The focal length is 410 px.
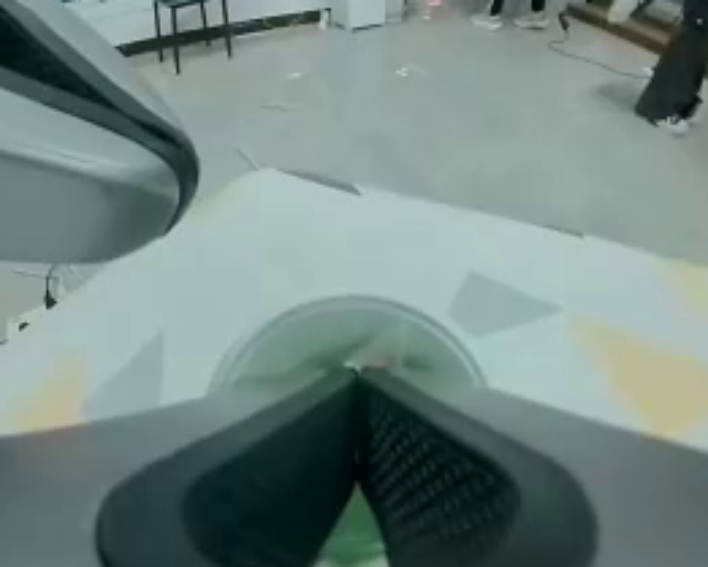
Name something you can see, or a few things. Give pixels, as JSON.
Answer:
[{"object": "translucent green cup", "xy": [297, 348]}]

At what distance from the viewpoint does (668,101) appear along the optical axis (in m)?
1.52

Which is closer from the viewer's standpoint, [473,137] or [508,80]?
[473,137]

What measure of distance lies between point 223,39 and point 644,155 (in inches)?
99.86

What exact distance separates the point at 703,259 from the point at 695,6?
3.633 feet

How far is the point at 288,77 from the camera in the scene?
192.5 cm

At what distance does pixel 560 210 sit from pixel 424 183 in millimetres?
489

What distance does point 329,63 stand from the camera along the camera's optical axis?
2.02 metres

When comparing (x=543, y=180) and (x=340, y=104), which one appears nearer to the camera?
(x=543, y=180)

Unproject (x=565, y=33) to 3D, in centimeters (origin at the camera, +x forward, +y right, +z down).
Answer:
(234.3, 154.7, -170.8)

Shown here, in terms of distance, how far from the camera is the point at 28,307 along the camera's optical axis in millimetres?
1056

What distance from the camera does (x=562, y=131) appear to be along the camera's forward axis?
5.237ft

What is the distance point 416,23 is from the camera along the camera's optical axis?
242.8cm

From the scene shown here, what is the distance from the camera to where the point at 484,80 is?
1881 millimetres

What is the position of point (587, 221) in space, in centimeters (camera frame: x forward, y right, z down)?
(128.4, 80.1, -18.3)

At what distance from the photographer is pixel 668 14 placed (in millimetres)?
2291

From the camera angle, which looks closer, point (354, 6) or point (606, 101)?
point (606, 101)

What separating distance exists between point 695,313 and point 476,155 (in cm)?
141.2
